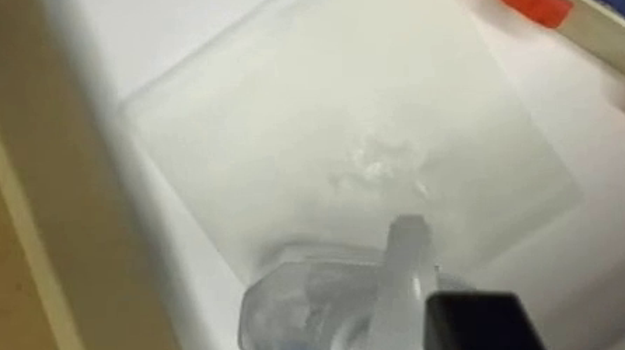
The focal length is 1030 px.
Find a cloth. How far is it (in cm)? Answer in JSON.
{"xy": [331, 107], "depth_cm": 38.0}
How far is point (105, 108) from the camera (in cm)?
37.9
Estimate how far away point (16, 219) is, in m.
0.317
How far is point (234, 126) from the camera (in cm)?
38.0
